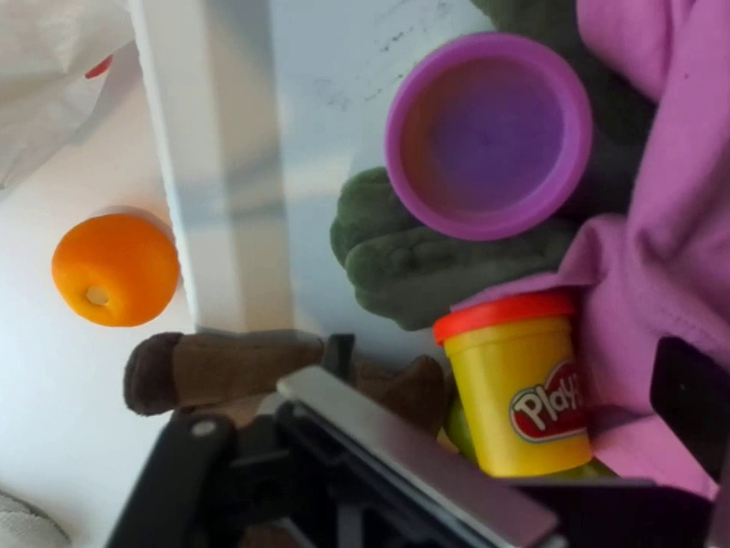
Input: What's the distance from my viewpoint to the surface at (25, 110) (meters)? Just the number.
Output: 0.176
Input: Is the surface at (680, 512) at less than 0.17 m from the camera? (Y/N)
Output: Y
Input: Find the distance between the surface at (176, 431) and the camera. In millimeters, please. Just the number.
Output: 102
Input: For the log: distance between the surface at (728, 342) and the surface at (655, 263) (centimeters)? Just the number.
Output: 2.6
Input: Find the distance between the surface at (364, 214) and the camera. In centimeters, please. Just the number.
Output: 18.8
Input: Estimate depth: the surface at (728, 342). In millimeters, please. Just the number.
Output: 133
